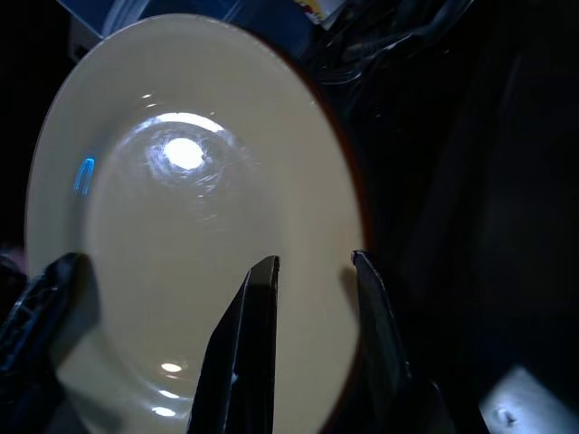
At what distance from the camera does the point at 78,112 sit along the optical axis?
0.194 m

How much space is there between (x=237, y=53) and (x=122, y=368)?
172 mm

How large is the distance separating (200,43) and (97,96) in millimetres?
73

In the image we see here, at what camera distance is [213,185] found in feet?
0.536

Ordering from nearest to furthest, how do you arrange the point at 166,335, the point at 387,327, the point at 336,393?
the point at 387,327 → the point at 336,393 → the point at 166,335

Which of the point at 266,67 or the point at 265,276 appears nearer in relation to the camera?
the point at 265,276

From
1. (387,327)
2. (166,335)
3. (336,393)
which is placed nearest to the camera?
(387,327)

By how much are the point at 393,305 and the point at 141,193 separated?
0.149 m

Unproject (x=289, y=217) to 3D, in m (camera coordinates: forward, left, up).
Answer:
(0.141, 0.000, -0.003)

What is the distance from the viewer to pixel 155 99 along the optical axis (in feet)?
0.578

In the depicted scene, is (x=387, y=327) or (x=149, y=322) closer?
(x=387, y=327)

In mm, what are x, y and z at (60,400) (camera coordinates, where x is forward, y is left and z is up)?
(204, 128, -107)

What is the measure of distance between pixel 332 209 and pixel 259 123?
1.91 inches

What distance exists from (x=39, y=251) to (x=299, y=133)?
7.20 inches

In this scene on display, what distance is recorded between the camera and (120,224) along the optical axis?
0.654ft

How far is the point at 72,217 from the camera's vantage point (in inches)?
8.42

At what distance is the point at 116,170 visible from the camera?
0.198 metres

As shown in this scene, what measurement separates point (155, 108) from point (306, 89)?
0.089 m

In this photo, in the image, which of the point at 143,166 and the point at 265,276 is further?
the point at 143,166

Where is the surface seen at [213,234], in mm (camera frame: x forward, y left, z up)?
(164, 34, -11)

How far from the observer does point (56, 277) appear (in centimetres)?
20.4

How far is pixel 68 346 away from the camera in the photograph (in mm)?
206

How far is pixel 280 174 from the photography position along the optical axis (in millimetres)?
143
